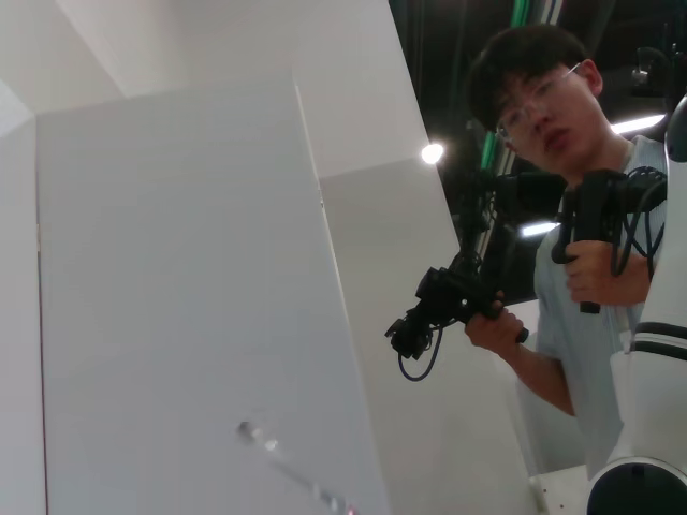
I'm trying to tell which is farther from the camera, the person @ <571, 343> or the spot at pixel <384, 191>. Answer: spot at pixel <384, 191>
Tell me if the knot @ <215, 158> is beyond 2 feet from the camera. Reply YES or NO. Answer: Not in this picture.
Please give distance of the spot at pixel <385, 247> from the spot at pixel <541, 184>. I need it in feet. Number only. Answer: 2.3
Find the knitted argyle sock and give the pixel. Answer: Not in frame.
